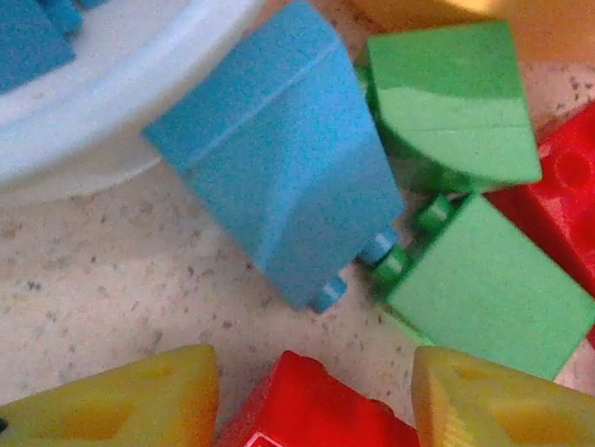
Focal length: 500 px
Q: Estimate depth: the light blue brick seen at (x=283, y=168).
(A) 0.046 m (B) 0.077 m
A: (B)
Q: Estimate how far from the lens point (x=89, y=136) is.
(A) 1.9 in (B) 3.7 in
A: (A)
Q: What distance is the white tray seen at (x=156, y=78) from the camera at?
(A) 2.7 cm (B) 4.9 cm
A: (B)
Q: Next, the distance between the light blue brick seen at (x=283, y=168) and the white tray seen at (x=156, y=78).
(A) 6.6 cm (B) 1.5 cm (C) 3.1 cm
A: (C)
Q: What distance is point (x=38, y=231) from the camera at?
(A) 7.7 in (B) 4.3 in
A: (B)
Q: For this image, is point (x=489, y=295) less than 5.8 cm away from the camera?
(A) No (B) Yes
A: (A)
